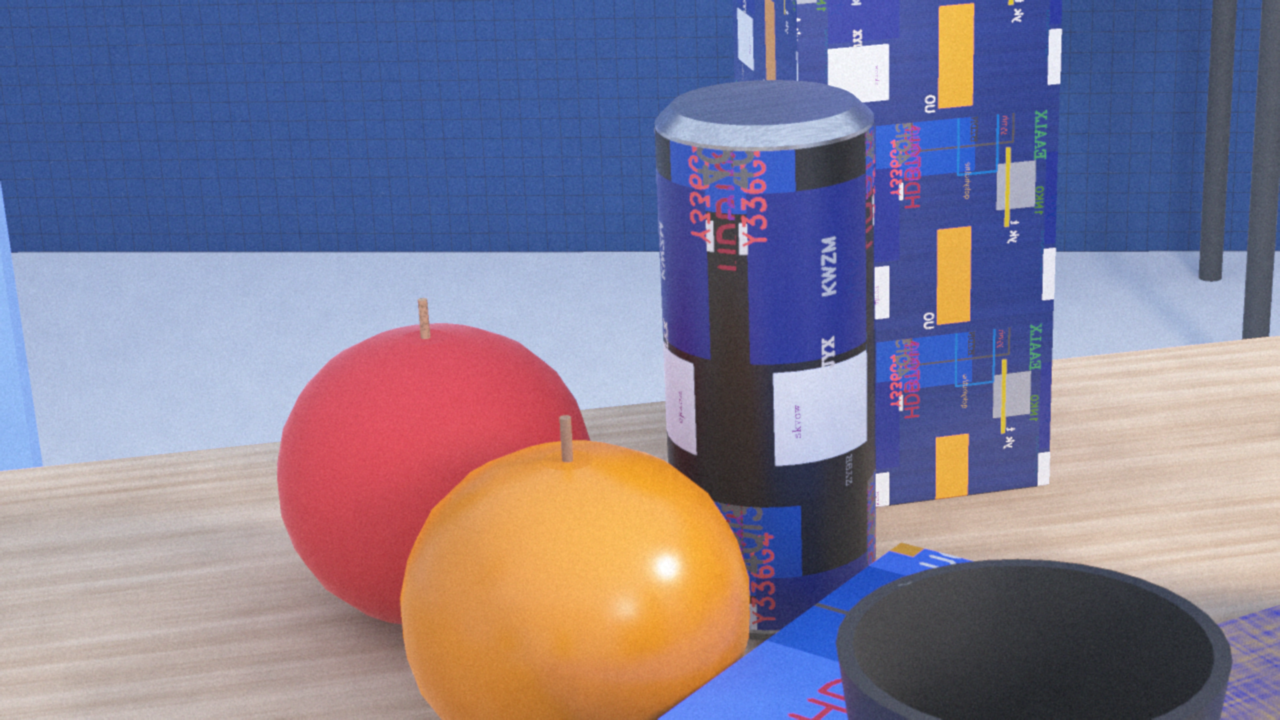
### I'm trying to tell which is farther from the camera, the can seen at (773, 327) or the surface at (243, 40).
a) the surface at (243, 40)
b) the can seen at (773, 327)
a

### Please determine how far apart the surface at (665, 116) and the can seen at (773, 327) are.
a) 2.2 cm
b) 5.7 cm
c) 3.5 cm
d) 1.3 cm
b

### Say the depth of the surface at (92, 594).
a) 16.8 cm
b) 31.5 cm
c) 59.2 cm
c

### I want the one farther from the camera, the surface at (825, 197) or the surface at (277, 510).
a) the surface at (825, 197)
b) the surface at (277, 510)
b

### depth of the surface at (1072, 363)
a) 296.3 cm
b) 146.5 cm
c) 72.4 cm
c

